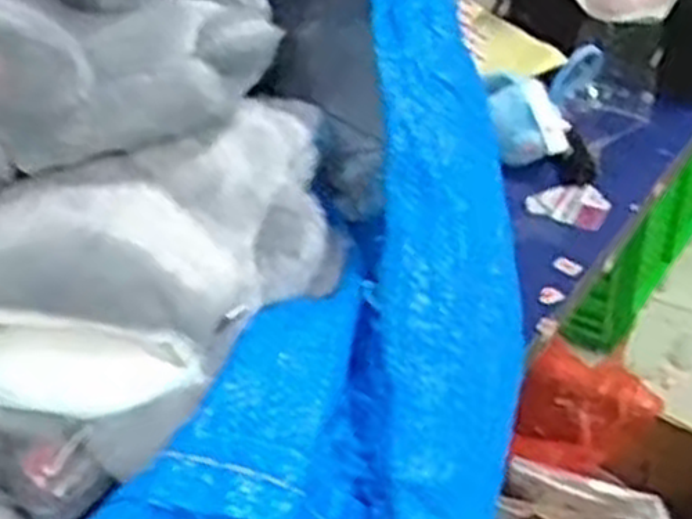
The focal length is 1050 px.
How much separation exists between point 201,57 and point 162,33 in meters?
0.02

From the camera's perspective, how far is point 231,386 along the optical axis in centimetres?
35.0

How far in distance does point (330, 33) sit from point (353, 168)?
0.08 m

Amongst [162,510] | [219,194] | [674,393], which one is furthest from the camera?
[674,393]

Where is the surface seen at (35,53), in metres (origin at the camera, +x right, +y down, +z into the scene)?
(-0.101, -0.067, 0.354)

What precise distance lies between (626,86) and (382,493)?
397mm

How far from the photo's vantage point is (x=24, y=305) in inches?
14.14

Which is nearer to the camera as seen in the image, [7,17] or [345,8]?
[7,17]

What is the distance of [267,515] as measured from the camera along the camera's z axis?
324 millimetres

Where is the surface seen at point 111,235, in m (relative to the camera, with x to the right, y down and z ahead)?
(-0.080, -0.008, 0.367)

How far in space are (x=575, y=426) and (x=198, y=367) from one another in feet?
1.88

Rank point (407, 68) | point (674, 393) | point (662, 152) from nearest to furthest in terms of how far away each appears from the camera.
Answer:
point (407, 68)
point (662, 152)
point (674, 393)

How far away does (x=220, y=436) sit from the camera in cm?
33.4

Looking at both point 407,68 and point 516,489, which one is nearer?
point 407,68

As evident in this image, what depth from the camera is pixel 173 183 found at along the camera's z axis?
0.40 meters

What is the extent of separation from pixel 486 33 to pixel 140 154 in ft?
1.23

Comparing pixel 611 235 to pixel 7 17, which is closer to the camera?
pixel 7 17

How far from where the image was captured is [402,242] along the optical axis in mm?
412

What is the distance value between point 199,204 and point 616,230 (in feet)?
0.88

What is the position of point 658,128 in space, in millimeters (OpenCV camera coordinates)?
(193, -81, 643)

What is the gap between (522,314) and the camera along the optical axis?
1.615 feet

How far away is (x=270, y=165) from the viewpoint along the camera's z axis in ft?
1.38

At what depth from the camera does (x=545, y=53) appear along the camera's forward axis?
0.67 metres
